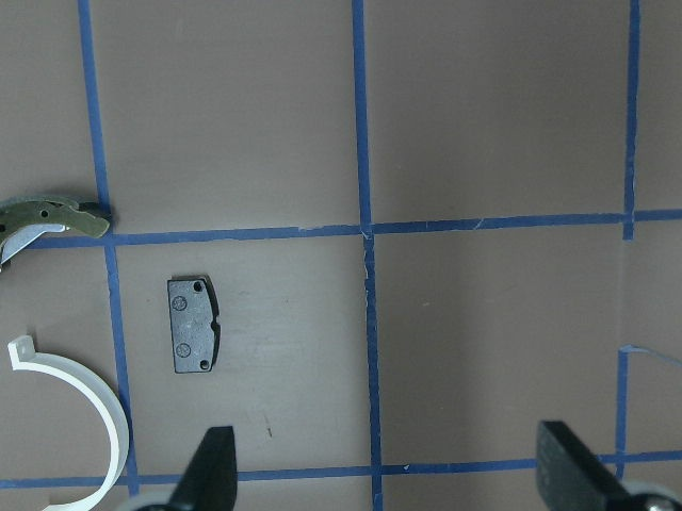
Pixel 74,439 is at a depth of 484 mm.
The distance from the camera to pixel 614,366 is 476 mm.
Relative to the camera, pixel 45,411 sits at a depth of 480 mm.
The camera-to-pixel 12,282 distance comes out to 464 mm.
